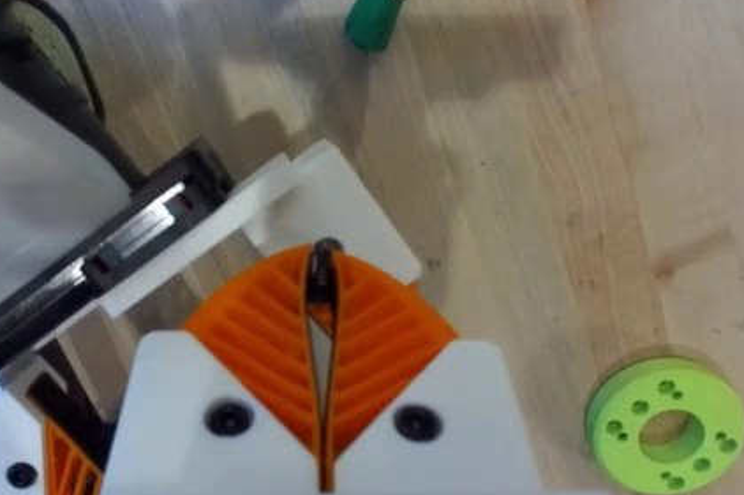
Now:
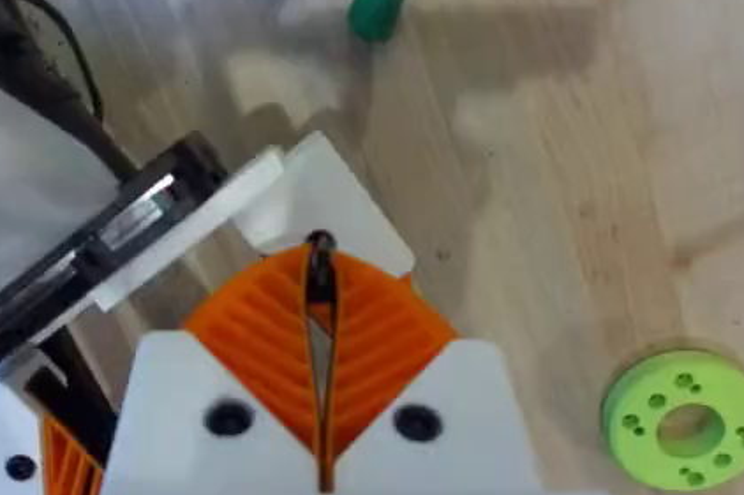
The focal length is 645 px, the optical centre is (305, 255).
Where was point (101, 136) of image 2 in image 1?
[110, 142]
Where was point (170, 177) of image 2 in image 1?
[180, 184]
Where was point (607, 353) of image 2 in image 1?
[592, 360]
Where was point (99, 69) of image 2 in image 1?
[93, 73]
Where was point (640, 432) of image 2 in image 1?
[624, 437]
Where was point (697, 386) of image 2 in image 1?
[678, 393]
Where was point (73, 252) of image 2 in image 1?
[81, 259]
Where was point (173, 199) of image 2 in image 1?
[185, 207]
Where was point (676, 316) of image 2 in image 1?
[659, 324]
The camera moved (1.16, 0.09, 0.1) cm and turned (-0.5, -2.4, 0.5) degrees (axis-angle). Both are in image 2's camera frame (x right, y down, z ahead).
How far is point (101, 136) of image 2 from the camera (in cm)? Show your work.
Same point in image 1: (110, 142)
Lens distortion: small
Without the rotation = (110, 142) rotated by (0.5, 2.4, -0.5) degrees = (138, 139)
Disparity in x = 138 - 101 = 37 px
Pixels from centre = 138 - 305 = -167 px
Depth = (focal length · move right - pixels from centre · move ahead) / disparity = (645 · 1.16 - (-167) · 0.1) / 37 = (748.2 - (-16.7)) / 37 = 764.9 / 37 = 20.7 cm
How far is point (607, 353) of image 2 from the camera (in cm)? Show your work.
Same point in image 1: (592, 360)
Lens distortion: small
Without the rotation = (592, 360) rotated by (0.5, 2.4, -0.5) degrees = (625, 354)
Disparity in x = 625 - 607 = 18 px
Pixels from centre = 625 - 305 = 320 px
Depth = (focal length · move right - pixels from centre · move ahead) / disparity = (645 · 1.16 - 320 · 0.1) / 18 = (748.2 - 32) / 18 = 716.2 / 18 = 39.8 cm
